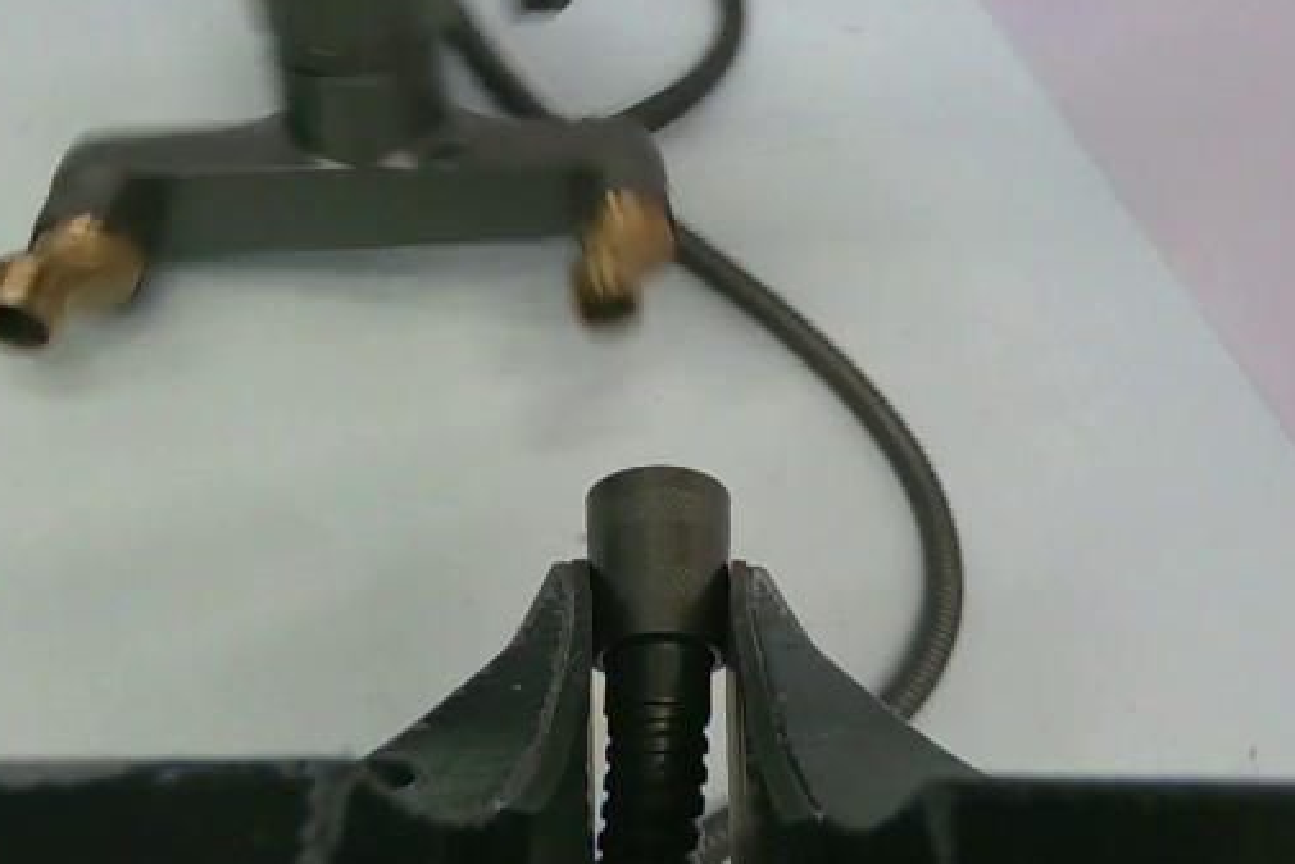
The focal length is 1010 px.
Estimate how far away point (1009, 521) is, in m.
0.42
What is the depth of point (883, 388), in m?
0.42
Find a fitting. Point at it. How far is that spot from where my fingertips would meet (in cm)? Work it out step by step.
Where the fingertips would meet: pixel (667, 586), depth ≈ 14.9 cm
Fitting: pixel (80, 267), depth ≈ 25.5 cm
Forward = object depth − fingertip depth = 25.5 − 14.9 = 10.6 cm
Right of the fingertips ≈ -15.1 cm
Down from the fingertips ≈ -6.9 cm
Distance = √(forward² + right² + down²) = √(10.6² + (-15.1)² + (-6.9)²) = 19.7 cm
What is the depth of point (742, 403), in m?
0.38
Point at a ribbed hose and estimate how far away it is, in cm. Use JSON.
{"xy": [924, 660], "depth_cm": 35.0}
